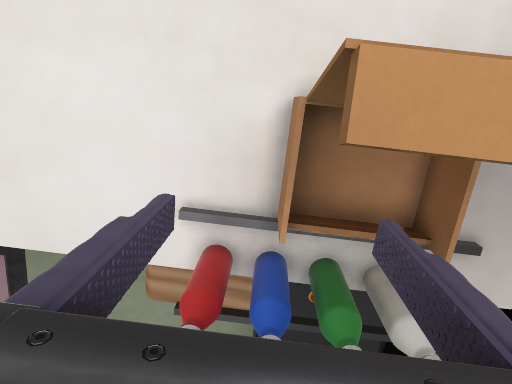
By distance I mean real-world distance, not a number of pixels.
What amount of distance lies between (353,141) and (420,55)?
0.064 m

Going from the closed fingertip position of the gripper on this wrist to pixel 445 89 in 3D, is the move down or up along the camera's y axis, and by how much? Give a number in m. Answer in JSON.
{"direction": "up", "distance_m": 0.083}

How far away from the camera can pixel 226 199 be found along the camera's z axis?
56.7 cm

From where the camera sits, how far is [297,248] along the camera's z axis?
1.921 ft

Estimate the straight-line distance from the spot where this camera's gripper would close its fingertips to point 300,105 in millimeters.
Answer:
238

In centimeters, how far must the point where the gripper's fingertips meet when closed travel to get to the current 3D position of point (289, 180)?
22.7

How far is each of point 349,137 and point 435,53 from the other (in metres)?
0.071

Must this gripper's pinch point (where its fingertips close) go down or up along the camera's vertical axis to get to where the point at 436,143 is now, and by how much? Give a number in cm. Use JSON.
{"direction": "up", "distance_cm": 5.1}

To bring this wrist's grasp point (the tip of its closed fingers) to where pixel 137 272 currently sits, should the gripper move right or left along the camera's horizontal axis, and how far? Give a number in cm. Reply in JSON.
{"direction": "left", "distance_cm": 6.8}

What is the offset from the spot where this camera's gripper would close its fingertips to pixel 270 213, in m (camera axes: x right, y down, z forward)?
(0.014, 0.017, 0.363)

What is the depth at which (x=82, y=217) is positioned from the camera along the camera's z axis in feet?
1.933

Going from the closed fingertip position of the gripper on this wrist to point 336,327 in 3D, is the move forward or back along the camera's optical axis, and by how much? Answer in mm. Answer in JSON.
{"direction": "forward", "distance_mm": 219}

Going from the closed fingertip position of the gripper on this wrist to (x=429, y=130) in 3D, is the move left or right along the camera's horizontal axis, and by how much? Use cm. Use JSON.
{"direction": "right", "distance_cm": 9.5}

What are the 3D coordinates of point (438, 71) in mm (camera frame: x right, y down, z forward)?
(110, -73, 195)

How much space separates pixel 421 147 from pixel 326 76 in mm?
112

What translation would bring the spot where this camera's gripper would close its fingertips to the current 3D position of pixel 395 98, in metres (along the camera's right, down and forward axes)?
(0.073, -0.078, -0.009)

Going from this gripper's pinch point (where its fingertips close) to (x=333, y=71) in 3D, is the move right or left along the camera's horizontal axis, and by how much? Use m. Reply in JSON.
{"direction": "right", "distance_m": 0.050}

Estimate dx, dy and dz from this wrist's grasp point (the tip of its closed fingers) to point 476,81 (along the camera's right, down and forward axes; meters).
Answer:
(0.121, -0.088, -0.012)

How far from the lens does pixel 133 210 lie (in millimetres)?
581

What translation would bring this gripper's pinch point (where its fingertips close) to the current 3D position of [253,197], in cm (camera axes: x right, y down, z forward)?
(-1.6, -1.1, 35.6)
